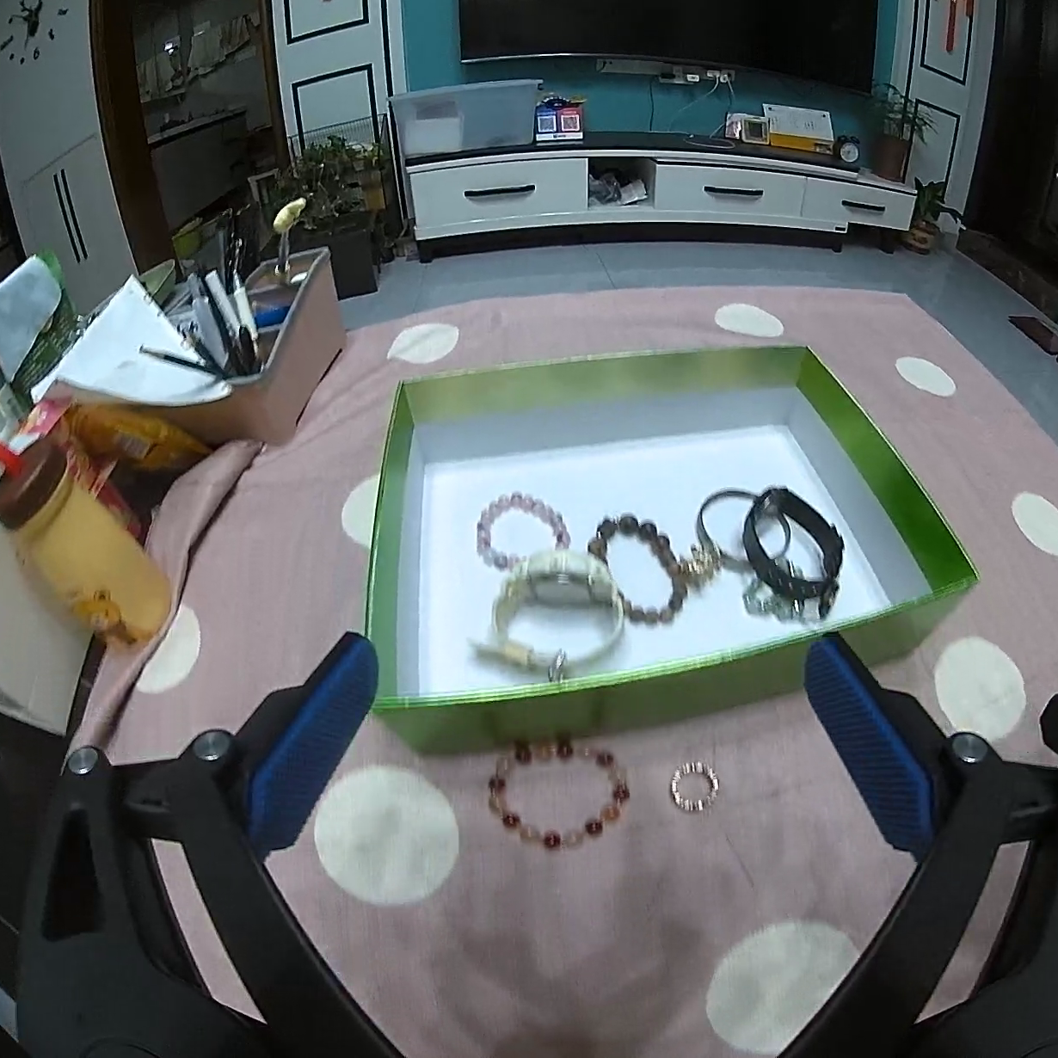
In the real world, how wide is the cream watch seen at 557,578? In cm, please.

Just about 6.5 centimeters.

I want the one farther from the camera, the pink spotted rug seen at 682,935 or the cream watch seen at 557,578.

The cream watch is farther.

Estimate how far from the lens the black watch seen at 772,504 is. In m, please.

0.303 meters from the camera.

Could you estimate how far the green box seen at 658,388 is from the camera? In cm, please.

Around 34.1 centimeters.

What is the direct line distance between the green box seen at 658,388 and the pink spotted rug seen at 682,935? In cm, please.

Straight line: 31.2 centimeters.

